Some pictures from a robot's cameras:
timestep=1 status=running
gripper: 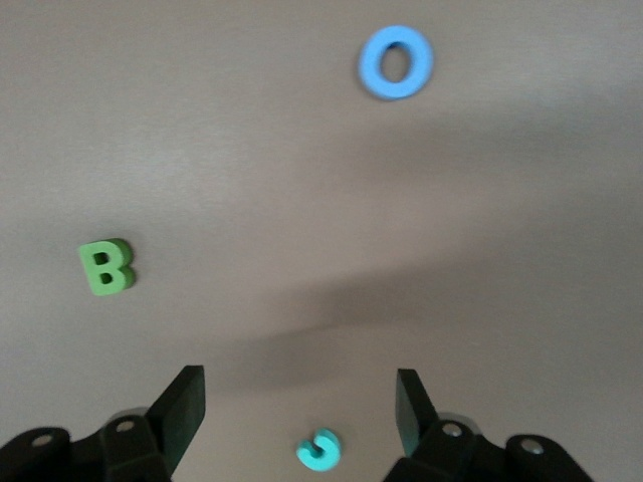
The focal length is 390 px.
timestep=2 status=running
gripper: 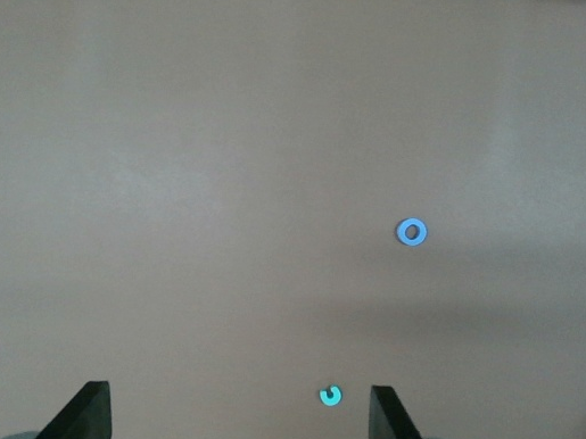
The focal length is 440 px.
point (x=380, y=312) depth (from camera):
54.1 centimeters
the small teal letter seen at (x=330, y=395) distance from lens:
54.1 centimeters
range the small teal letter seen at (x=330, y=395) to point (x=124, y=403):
26.1 centimeters
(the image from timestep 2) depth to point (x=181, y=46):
53.2 centimeters
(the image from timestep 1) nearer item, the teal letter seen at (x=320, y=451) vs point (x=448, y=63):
point (x=448, y=63)
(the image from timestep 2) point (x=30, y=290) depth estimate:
53.2 centimeters
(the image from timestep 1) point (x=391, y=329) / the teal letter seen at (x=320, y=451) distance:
9.5 centimeters
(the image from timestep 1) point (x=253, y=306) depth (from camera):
23.0 centimeters
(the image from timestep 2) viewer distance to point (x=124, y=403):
53.6 centimeters
